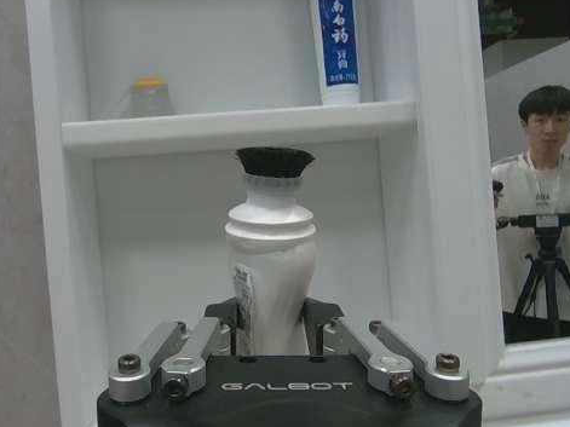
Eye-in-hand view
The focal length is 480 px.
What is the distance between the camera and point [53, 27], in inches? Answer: 12.9 inches
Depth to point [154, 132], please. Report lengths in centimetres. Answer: 33.6 centimetres
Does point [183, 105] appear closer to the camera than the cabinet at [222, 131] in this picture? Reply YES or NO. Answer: NO
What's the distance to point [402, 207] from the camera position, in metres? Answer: 0.414 metres
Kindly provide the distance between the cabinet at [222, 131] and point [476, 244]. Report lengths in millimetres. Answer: 202 millimetres
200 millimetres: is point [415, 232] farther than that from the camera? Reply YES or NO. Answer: YES
